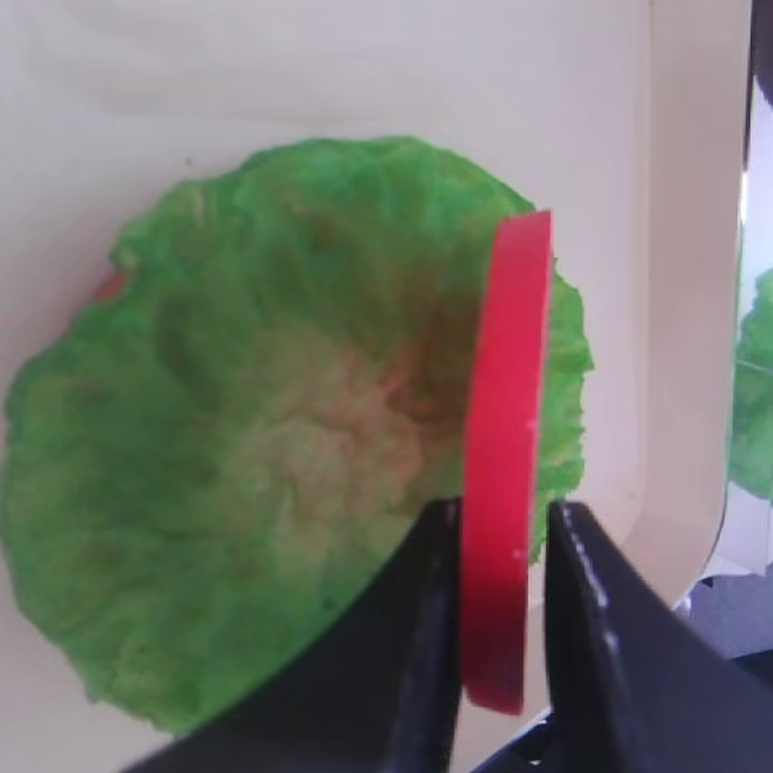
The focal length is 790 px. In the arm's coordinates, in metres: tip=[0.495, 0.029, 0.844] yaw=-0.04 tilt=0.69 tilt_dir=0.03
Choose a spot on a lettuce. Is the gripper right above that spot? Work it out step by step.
Lettuce: at (263, 467)
Where the gripper would land: (361, 438)
Gap right in the image ~ -0.020 m
Gap up in the image ~ 0.000 m
Image right, in the arm's axes = (cos(yaw), sin(yaw)) = (cos(-0.04), sin(-0.04)) = (0.999, -0.040)
Image up, in the arm's axes = (-sin(yaw), cos(yaw)) = (0.040, 0.999)
Move = gap right * image right + gap up * image up = -0.020 * (0.999, -0.040) + 0.000 * (0.040, 0.999) = (-0.020, 0.001) m
New position = tip + move = (0.495, 0.029) + (-0.020, 0.001) = (0.475, 0.030) m
Distance to move = sqrt((-0.020)**2 + 0.001**2) = 0.02002 m
Lined up (within 0.02 m)? 0.02002 >= 0.02, so no
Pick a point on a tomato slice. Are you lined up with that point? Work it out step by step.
Tomato slice: at (506, 485)
Where the gripper would land: (361, 438)
Gap right in the image ~ -0.017 m, after correcting for the viewing angle (in raw pixels, the point is right of the landing spot)
Gap up in the image ~ 0.021 m, after correcting for the viewing angle (in raw pixels, the point is below the landing spot)
Image right, in the arm's axes = (cos(yaw), sin(yaw)) = (cos(-0.04), sin(-0.04)) = (0.999, -0.040)
Image up, in the arm's axes = (-sin(yaw), cos(yaw)) = (0.040, 0.999)
Move = gap right * image right + gap up * image up = -0.017 * (0.999, -0.040) + 0.021 * (0.040, 0.999) = (-0.016, 0.022) m
New position = tip + move = (0.495, 0.029) + (-0.016, 0.022) = (0.479, 0.051) m
Distance to move = sqrt((-0.016)**2 + 0.022**2) = 0.027 m
Lined up (within 0.02 m)? 0.027 >= 0.02, so no
